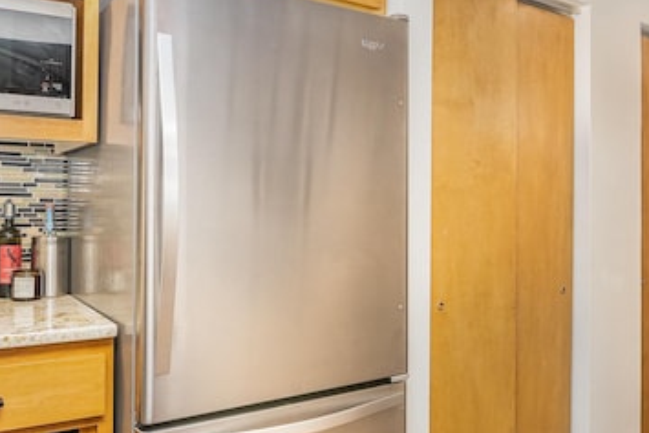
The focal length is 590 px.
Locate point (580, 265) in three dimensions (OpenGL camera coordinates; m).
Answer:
(1.14, -0.22, -2.74)

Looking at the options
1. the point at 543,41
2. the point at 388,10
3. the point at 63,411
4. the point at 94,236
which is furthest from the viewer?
the point at 543,41

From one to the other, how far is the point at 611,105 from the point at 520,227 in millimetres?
841

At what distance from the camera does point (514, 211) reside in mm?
2432

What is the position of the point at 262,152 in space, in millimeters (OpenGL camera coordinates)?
(-172, 172, -1588)

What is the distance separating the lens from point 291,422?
1.63 meters

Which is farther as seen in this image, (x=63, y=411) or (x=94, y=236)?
(x=94, y=236)

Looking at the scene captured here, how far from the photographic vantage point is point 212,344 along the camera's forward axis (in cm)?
149

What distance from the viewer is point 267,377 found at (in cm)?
159

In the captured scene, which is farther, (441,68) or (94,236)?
(441,68)

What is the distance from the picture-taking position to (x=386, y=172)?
6.16 feet

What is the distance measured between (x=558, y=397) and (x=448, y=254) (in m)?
0.99

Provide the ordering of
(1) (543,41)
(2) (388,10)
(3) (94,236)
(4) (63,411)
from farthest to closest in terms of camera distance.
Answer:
(1) (543,41), (2) (388,10), (3) (94,236), (4) (63,411)

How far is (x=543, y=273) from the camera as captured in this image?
2.59 meters

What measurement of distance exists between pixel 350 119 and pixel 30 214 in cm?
113

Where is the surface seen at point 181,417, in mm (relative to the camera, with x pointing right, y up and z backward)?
(-361, -508, -1447)

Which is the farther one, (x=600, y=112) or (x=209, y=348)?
(x=600, y=112)

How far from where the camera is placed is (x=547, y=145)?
261 centimetres

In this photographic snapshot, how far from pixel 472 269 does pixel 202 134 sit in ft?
4.04

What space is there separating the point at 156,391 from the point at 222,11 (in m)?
0.98

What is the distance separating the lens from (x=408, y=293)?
2.01 meters

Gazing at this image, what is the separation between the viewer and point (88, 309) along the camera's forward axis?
1705 millimetres

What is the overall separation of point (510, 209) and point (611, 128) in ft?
2.68
